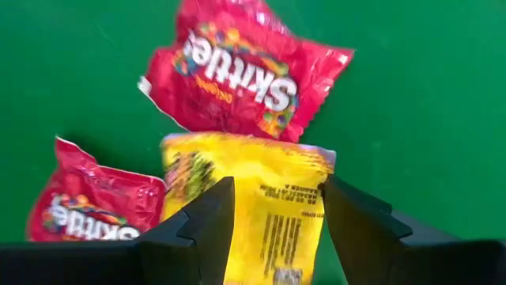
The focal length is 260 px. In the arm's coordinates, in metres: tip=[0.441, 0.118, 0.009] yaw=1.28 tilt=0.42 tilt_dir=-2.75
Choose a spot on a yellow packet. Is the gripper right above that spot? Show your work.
Yellow packet: pixel (253, 214)
Spot straight below the gripper: (282, 186)
Error right in the picture ≈ -0.013 m
Error up in the picture ≈ -0.013 m
Picture right, in the arm's axes = (cos(yaw), sin(yaw)) = (cos(1.28), sin(1.28)) = (0.287, 0.958)
Picture up, in the arm's axes = (-sin(yaw), cos(yaw)) = (-0.958, 0.287)
Move = error right × picture right + error up × picture up = -0.013 × (0.287, 0.958) + (-0.013) × (-0.958, 0.287) = (0.009, -0.016) m
Goal = tip + move = (0.441, 0.118) + (0.009, -0.016) = (0.450, 0.102) m
Length of the move = √(0.009² + (-0.016)²) = 0.018 m
Lined up (within 0.02 m)? 0.018 < 0.02, so yes
